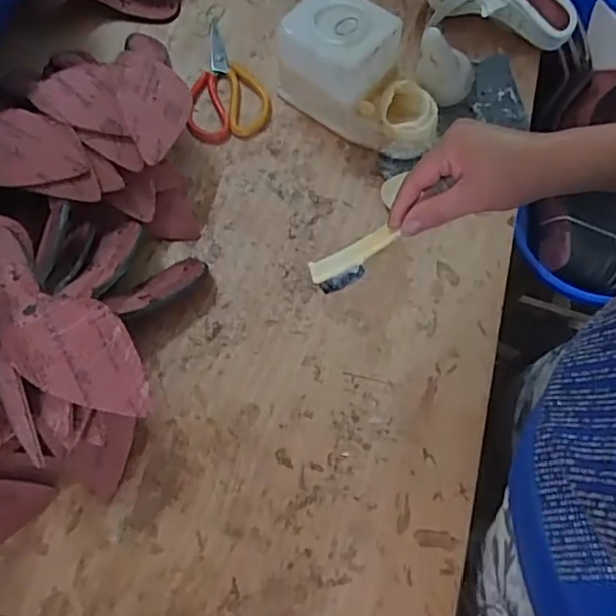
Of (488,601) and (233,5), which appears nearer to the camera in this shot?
(488,601)

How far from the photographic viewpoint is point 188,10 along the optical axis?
0.82 metres

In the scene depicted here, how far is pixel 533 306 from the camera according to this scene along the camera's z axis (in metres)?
1.22

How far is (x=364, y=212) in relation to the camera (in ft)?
2.42

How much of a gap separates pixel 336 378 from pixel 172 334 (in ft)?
0.61

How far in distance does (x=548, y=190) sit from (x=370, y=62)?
1.042ft

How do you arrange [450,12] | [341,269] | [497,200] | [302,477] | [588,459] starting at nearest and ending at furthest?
[588,459], [497,200], [341,269], [302,477], [450,12]

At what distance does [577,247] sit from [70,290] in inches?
27.35

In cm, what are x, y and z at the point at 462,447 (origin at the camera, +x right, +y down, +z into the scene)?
(15.3, 13.7, 64.1)

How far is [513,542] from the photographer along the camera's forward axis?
1.660ft

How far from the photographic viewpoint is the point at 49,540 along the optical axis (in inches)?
24.54

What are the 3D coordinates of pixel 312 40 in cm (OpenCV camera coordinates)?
(0.5, -29.9, 67.0)

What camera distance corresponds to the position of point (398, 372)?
67.0cm

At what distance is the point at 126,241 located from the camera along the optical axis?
673 millimetres

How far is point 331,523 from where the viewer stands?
24.42 inches

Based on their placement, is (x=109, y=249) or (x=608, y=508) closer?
(x=608, y=508)

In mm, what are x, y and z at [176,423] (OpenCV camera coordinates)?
(-134, 115, 656)

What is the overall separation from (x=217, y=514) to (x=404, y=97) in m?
0.50

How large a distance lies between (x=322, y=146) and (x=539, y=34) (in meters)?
0.33

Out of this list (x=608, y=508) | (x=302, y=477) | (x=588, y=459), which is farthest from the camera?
(x=302, y=477)

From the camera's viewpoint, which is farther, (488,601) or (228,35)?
(228,35)

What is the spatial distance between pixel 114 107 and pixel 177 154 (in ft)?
0.34

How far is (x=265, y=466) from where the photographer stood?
0.64m
